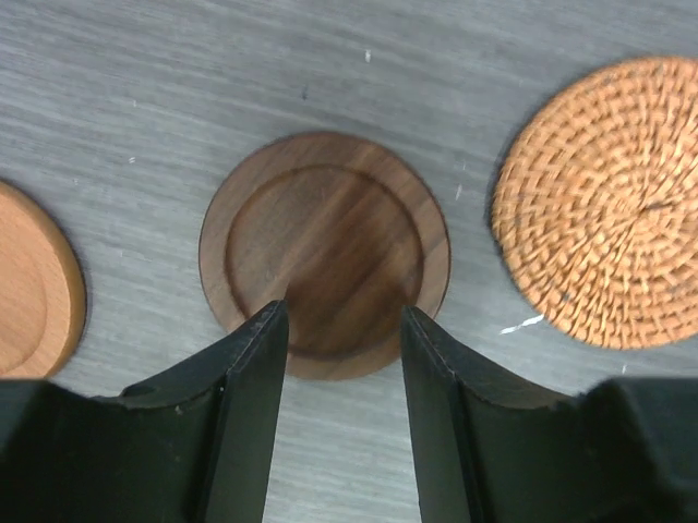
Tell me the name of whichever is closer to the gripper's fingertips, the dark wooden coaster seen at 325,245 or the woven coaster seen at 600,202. dark wooden coaster
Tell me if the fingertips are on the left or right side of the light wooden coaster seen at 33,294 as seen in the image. right
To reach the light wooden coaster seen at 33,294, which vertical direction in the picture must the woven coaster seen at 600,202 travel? down
